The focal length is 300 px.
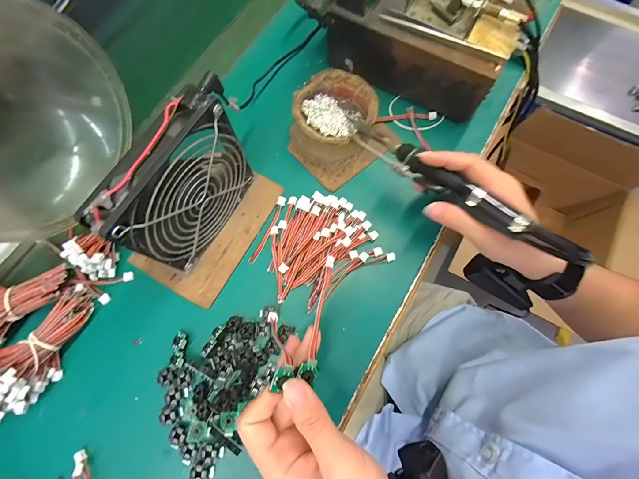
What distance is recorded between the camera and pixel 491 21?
28.2 centimetres

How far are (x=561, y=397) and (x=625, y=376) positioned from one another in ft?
0.132

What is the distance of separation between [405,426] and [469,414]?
0.107 meters

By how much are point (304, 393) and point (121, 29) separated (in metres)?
0.541

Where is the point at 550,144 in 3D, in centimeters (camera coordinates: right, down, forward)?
(67.8, -27.9, 87.9)

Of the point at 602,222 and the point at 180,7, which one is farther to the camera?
the point at 602,222

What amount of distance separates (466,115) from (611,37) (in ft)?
3.268

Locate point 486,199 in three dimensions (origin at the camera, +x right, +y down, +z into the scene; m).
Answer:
(0.136, -0.033, 0.243)

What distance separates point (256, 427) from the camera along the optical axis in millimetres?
179

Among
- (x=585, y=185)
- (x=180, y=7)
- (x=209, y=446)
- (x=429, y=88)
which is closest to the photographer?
(x=209, y=446)

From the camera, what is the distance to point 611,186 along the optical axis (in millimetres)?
924

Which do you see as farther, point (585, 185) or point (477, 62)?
point (585, 185)

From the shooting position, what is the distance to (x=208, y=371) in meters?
0.259

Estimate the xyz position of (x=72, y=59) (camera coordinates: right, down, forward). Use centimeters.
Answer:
(-20.5, -14.9, 24.9)

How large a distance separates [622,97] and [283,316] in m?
1.102

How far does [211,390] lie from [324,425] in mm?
131

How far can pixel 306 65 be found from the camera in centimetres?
37.1

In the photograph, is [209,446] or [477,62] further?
[477,62]

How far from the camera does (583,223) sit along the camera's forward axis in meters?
1.102

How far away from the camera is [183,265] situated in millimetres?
280

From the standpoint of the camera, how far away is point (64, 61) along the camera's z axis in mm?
250

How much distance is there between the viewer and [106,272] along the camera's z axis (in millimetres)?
290

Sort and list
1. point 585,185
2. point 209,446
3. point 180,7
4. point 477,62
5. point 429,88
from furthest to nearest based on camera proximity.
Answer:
1. point 585,185
2. point 180,7
3. point 429,88
4. point 477,62
5. point 209,446
